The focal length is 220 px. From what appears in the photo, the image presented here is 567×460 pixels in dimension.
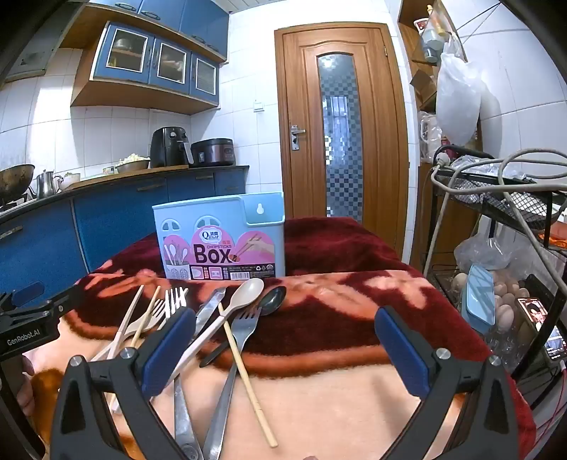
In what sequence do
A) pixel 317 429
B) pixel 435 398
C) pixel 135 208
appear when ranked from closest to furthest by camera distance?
pixel 435 398
pixel 317 429
pixel 135 208

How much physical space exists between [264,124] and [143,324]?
153.9cm

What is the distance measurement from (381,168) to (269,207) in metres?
1.231

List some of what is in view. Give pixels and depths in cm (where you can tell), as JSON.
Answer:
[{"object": "beige spoon", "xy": [245, 294], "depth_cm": 22.9}, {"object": "dark spoon", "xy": [273, 301], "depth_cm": 21.2}, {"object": "black wire rack", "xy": [503, 219]}, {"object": "white fork", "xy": [175, 297], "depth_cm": 20.9}, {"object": "metal knife", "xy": [209, 311], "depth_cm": 20.8}]

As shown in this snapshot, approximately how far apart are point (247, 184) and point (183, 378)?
157.1 centimetres

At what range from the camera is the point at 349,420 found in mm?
94

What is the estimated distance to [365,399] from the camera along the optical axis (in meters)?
0.106

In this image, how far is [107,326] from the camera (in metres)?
0.171

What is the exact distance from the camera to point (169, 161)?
103.8 centimetres

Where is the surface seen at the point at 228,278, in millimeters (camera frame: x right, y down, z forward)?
(-75, 45, 286)

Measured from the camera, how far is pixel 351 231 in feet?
1.423

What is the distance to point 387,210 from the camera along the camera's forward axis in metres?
1.334

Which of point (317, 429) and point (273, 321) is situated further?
point (273, 321)

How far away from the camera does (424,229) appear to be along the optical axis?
0.994 meters

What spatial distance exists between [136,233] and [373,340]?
0.871m

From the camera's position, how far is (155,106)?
3.507 ft

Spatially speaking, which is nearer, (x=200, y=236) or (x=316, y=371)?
(x=316, y=371)

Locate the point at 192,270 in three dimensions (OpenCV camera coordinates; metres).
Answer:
(-0.129, 0.035, 0.285)
